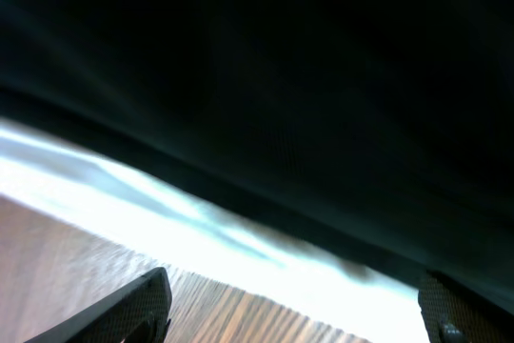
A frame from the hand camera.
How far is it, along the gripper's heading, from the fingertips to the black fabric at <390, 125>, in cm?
approximately 2.8 centimeters
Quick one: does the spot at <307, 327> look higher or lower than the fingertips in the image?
lower
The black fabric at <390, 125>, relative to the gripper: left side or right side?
right
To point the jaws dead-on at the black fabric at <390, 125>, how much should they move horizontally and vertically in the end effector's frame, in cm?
2.9 centimeters right / 4.2 centimeters up
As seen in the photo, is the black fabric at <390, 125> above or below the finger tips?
above
